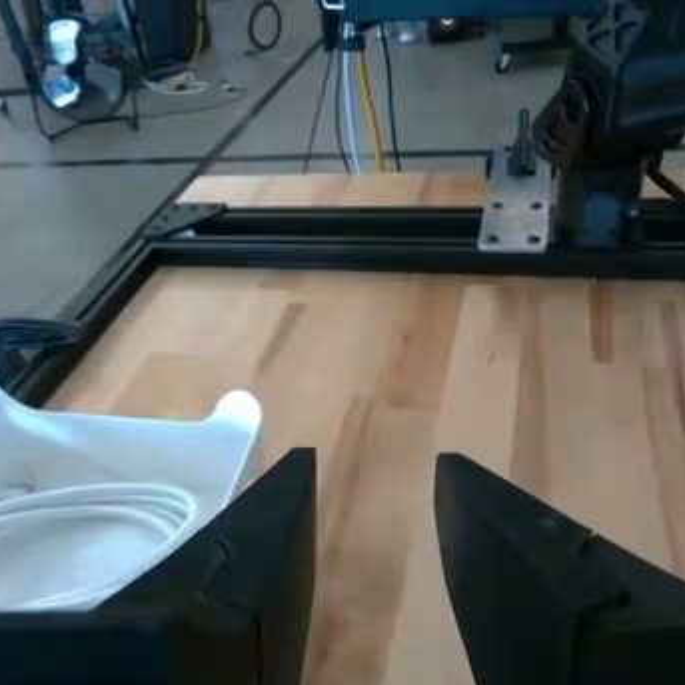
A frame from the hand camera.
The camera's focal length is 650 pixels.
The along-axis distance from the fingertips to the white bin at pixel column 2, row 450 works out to 0.237 metres.
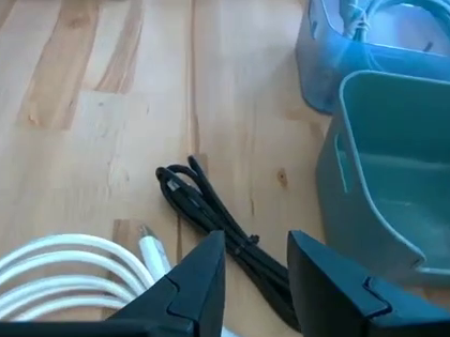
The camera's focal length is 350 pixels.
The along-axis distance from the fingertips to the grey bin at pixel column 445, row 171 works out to 0.215 metres.
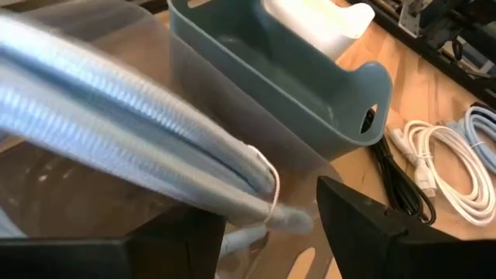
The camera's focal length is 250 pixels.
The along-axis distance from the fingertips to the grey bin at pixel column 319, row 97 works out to 0.221 metres.
